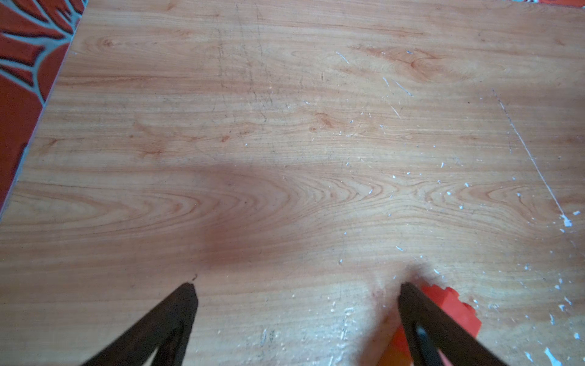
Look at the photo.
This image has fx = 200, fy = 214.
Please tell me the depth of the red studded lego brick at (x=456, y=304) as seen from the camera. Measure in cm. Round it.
Somewhere near 16 cm.
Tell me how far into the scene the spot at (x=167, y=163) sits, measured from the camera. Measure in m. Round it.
The depth is 0.20 m.
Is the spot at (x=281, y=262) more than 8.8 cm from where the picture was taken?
Yes.
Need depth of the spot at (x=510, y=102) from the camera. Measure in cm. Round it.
About 28 cm.
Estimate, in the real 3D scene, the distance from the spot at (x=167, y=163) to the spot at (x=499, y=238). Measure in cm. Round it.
My estimate is 35 cm.
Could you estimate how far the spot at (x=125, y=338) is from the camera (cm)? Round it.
6 cm or so.
